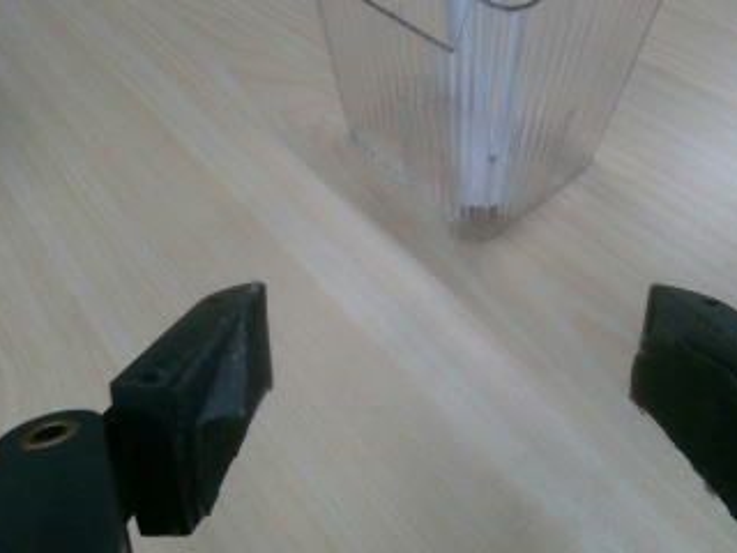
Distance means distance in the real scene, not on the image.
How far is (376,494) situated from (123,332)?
0.122 m

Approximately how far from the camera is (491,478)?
6.48 inches

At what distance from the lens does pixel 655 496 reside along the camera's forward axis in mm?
155

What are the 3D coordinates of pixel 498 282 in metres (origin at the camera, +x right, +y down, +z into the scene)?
(0.054, 0.002, 0.205)

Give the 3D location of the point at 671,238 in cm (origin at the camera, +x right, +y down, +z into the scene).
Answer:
(13.2, -1.7, 20.8)

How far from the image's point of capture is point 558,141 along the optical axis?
7.48 inches

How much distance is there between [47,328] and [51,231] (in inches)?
2.14

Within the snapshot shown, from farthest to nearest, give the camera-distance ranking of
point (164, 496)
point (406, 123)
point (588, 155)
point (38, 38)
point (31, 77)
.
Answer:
point (38, 38)
point (31, 77)
point (588, 155)
point (406, 123)
point (164, 496)

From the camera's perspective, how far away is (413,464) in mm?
170

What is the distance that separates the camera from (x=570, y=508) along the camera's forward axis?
157mm

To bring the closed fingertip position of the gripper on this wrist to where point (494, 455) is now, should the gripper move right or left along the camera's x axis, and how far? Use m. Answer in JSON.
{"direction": "right", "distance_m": 0.026}

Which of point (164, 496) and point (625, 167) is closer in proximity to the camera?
point (164, 496)

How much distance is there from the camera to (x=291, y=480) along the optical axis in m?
0.172

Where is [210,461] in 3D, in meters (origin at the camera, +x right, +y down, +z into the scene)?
(-0.022, 0.027, 0.074)

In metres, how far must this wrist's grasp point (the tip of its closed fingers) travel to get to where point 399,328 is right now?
0.088

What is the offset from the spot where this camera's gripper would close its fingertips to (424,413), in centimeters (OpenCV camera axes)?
(0.3, 4.3, 6.7)

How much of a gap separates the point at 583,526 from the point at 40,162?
11.87 inches

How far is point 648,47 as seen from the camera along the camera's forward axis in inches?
11.13

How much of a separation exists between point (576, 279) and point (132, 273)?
0.626 feet

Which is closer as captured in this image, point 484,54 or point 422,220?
point 484,54

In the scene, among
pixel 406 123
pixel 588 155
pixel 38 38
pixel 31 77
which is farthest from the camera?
pixel 38 38

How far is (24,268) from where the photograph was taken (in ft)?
0.771

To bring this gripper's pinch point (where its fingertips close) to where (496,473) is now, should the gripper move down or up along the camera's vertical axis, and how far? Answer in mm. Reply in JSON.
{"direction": "down", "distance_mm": 60}

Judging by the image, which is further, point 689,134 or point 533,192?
point 689,134

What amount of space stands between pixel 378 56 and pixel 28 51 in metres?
0.272

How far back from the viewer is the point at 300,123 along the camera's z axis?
271 mm

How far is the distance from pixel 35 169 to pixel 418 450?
0.242 meters
